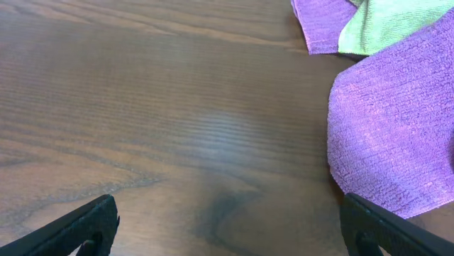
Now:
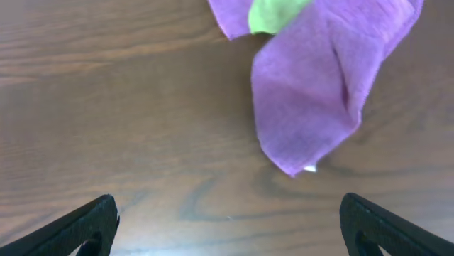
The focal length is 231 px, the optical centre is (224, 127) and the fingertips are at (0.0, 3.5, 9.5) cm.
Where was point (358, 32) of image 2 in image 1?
out of view
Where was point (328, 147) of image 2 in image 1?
[427, 204]
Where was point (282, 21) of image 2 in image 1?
[385, 42]
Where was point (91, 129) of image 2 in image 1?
[124, 85]
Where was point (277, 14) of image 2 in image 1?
[381, 34]
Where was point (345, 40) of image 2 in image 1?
out of view
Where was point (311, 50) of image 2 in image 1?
[425, 73]
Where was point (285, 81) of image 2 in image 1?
[375, 107]
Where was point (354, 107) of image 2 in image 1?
out of view
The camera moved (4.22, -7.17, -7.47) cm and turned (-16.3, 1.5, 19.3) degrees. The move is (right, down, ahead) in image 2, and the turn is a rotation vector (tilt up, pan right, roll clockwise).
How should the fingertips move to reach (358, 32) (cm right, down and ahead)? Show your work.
Same point in image 1: out of view, so can't triangulate
Estimated depth ≈ 24.6 cm
Right of the camera ≈ 14.4 cm
Down from the camera ≈ -10.2 cm
Offset = (right, down, depth) - fingertips = (14.4, -10.2, 24.6) - (0.0, 3.5, 9.5) = (14.4, -13.7, 15.1) cm
Between the fingers? no
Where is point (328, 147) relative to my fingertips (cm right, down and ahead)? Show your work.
Same point in image 1: (427, 204)
Lens distortion: small
Corrected for the turn = (427, 204) rotated by (16.3, -1.5, -19.3) degrees = (417, 69)
Shift in x = 417 - 328 = 89 px
Pixels from centre = 417 - 224 = 193 px
Depth = (focal length × move right - pixels from centre × move ahead) / shift = (231 × 4.22 - 193 × (-7.47)) / 89 = (974.82 - (-1441.71)) / 89 = 2416.53 / 89 = 27.2 cm
Right of the camera = (x - centre x) × depth / focal length = (328 - 224) × 27.2 / 231 = 12.2 cm
Down from the camera = (y - centre y) × depth / focal length = (147 - 127) × 27.2 / 231 = 2.4 cm
Offset = (right, down, depth) - fingertips = (12.2, 2.4, 27.2) - (0.0, 3.5, 9.5) = (12.2, -1.1, 17.7) cm
Between the fingers? no
